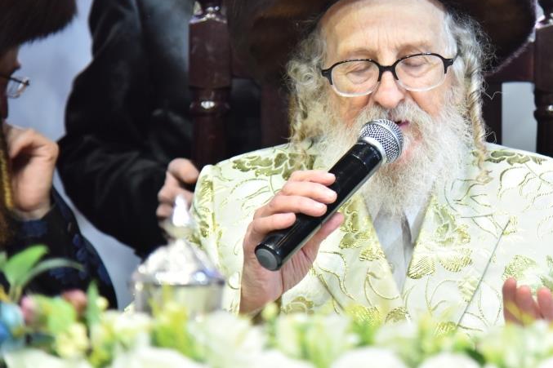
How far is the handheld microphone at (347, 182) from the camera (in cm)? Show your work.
Edges: (396, 124), (267, 270)
True size across the view ≈ 20.4 cm
Size in pixels = √((396 − 267)² + (270 − 124)²) = 195 px
Focal length ≈ 2320 px
Depth = focal length × true size / size in pixels = 2320 × 20.4 / 195 = 242.7 cm
